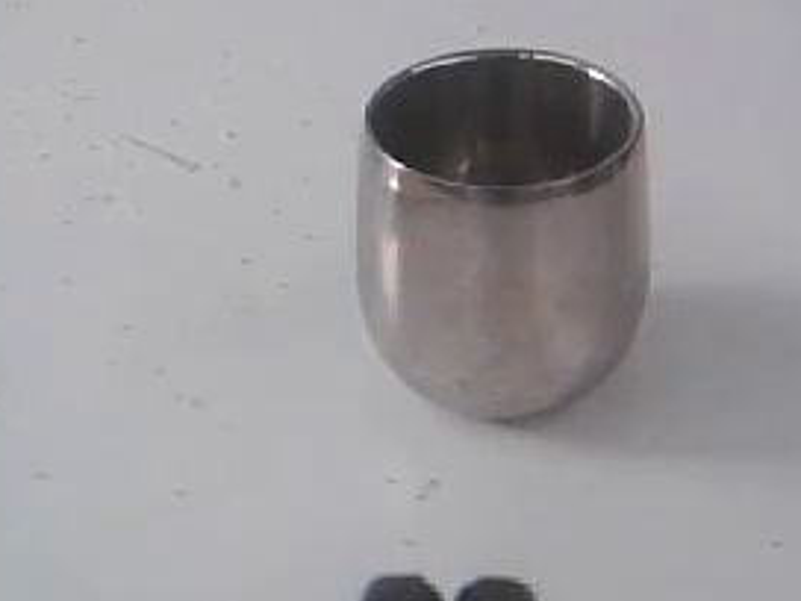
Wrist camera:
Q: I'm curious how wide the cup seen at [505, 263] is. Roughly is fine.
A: roughly 7 cm
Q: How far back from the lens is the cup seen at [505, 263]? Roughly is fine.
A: roughly 33 cm
